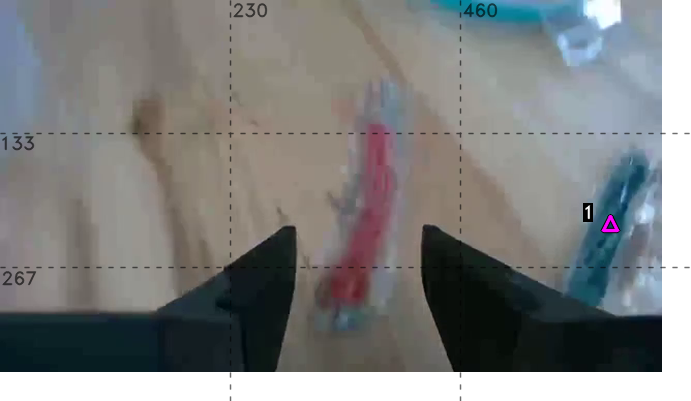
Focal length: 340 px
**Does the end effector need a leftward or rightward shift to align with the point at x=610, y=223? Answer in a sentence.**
I'm going with right.

